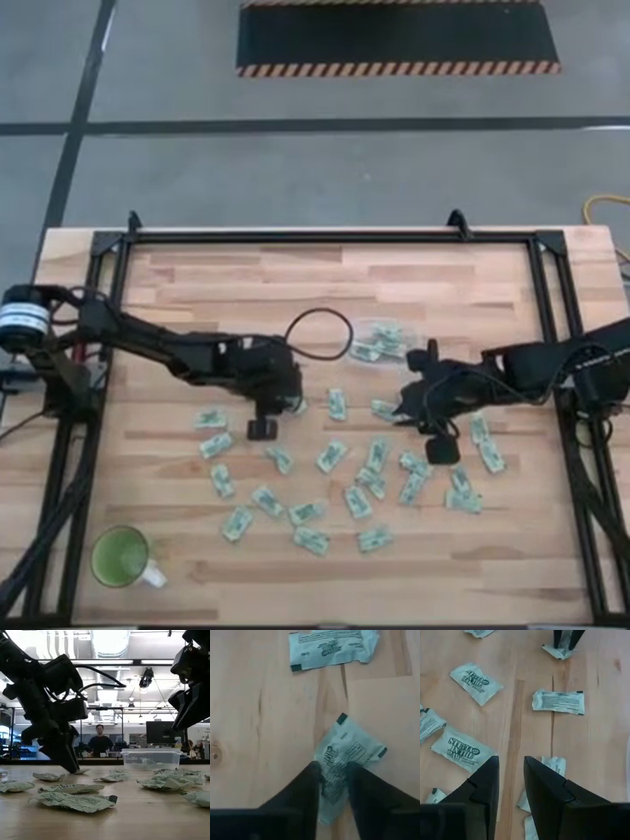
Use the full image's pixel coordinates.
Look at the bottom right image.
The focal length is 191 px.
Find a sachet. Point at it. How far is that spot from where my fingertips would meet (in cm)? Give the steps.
Where the fingertips would meet: at (516, 766), depth ≈ 10.9 cm
Sachet: at (462, 749), depth ≈ 18.5 cm
Ahead = object depth - fingertip depth = 18.5 - 10.9 = 7.6 cm
Right of the fingertips ≈ -4.5 cm
Down from the fingertips ≈ -0.4 cm
Distance = √(ahead² + right² + down²) = √(7.6² + (-4.5)² + (-0.4)²) = 8.8 cm
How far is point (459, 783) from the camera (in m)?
0.18
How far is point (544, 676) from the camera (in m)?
0.23
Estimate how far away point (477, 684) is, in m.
0.22
